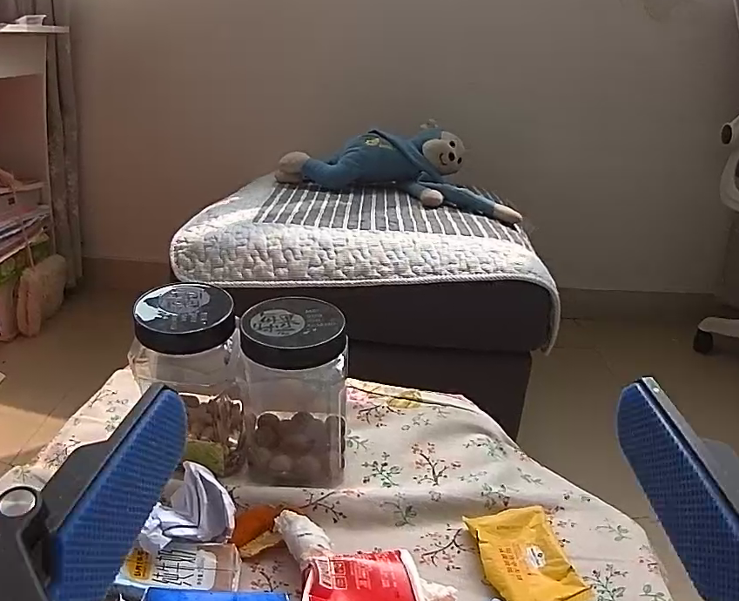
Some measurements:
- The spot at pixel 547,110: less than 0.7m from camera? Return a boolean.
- false
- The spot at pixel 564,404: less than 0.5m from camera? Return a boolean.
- false
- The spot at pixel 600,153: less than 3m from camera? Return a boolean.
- true
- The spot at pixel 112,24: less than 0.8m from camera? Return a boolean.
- false
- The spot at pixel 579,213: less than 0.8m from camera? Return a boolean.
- false
